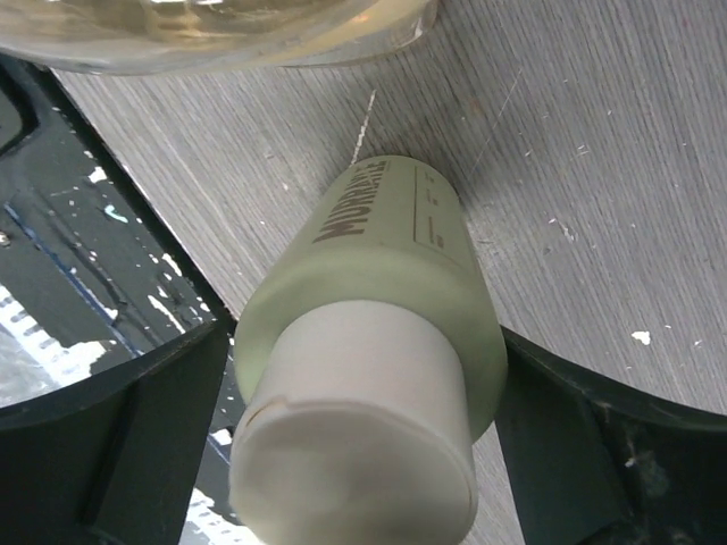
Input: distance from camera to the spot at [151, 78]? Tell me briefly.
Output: I'd estimate 20.3 cm.
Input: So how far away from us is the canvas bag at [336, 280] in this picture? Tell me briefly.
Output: I can't find the canvas bag in this picture.
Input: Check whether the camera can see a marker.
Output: no
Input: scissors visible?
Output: no
